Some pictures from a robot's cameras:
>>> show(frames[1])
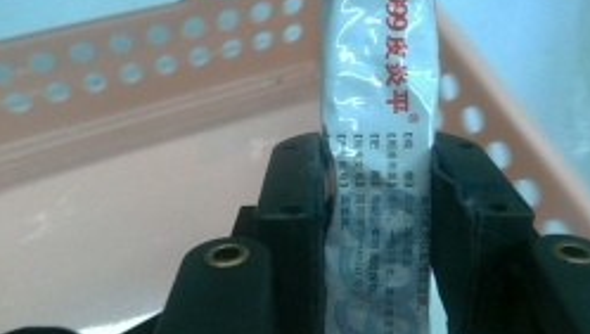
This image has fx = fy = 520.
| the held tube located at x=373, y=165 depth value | 9 centimeters |
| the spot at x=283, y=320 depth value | 8 centimeters |
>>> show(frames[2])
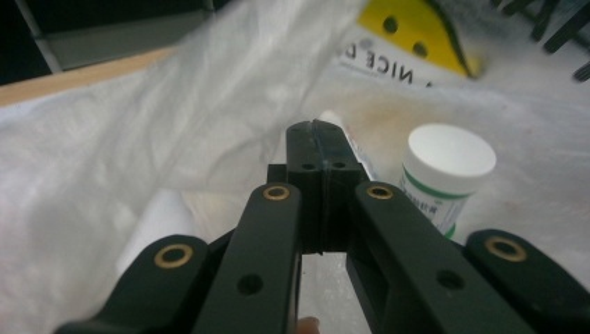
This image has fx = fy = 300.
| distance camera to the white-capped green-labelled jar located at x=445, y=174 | 14 centimeters |
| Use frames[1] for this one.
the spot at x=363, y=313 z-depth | 9 centimeters |
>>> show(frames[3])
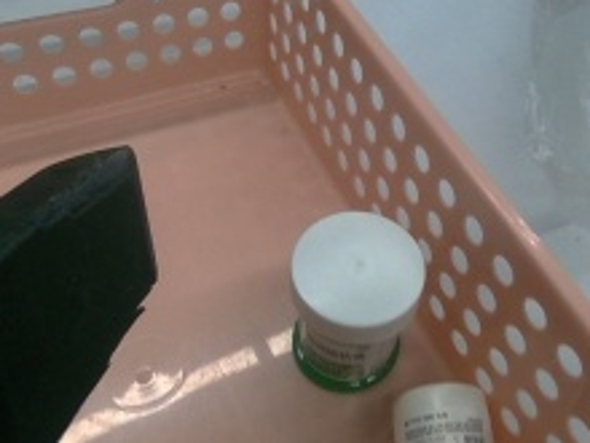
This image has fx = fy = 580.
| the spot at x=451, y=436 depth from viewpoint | 17 centimeters |
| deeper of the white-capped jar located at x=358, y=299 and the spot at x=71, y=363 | the white-capped jar located at x=358, y=299 |
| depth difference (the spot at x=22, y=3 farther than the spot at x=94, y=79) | 6 centimeters |
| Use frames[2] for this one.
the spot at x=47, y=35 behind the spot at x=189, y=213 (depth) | 105 centimeters |
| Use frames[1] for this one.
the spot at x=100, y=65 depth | 22 centimeters |
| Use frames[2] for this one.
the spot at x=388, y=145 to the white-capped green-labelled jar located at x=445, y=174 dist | 10 centimeters |
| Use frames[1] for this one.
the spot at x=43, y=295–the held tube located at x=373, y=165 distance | 16 centimeters |
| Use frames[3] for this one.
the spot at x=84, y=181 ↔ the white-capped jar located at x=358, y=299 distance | 10 centimeters |
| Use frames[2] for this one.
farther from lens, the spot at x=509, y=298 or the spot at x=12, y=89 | the spot at x=12, y=89 |
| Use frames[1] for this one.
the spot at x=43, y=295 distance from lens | 20 centimeters |
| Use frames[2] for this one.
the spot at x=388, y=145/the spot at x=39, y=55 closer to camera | the spot at x=388, y=145 |
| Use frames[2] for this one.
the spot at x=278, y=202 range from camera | 8 centimeters |
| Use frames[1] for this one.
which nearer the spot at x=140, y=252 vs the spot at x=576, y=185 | the spot at x=576, y=185 |
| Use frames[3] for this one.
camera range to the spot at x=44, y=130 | 27 centimeters |
